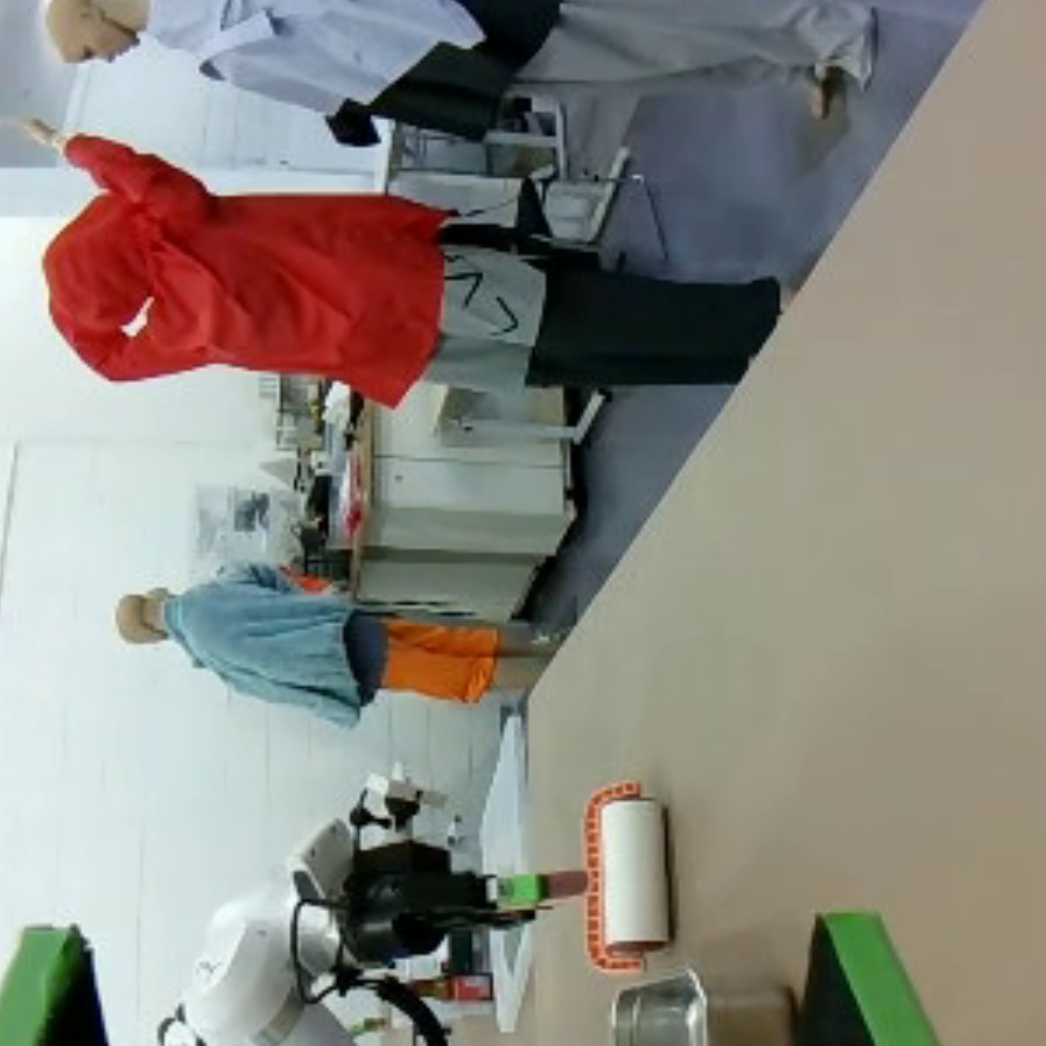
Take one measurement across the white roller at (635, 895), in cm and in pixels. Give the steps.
Physical size ≈ 10.4 cm
Opposite edges: (632, 798), (638, 949)
Size in pixels = √((638 - 632)² + (949 - 798)²) = 151 px
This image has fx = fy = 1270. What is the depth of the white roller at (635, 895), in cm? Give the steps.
Depth = focal length × physical size / size in pixels = 1270 × 10.4 / 151 = 87.5 cm
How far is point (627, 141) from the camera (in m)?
4.071
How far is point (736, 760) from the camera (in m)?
0.752
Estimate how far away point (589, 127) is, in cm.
420.4
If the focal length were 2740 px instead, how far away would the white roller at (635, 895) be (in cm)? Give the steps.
Depth = focal length × physical size / size in pixels = 2740 × 10.4 / 151 = 188.7 cm
